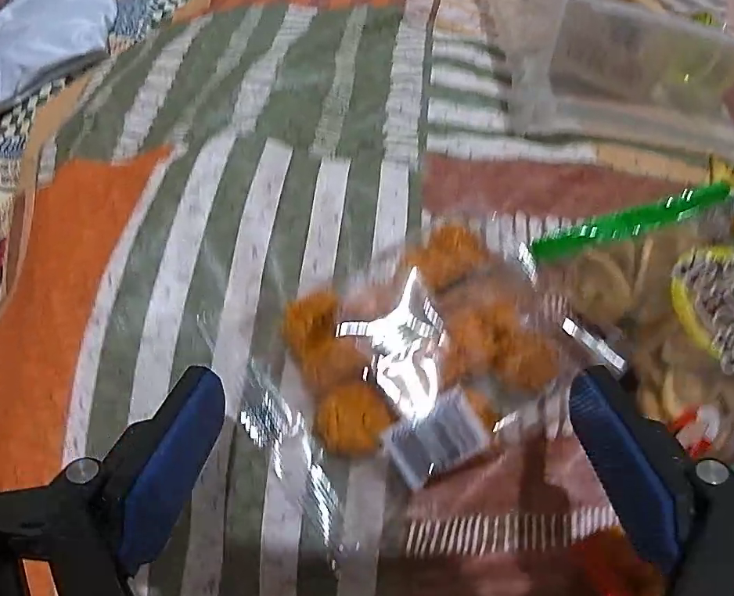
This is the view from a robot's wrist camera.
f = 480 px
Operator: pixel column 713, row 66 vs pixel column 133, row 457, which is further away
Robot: pixel column 713, row 66
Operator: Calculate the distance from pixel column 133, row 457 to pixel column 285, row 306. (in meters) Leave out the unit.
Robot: 0.085
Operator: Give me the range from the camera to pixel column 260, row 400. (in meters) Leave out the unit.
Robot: 0.143
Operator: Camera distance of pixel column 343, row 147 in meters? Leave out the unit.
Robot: 0.192
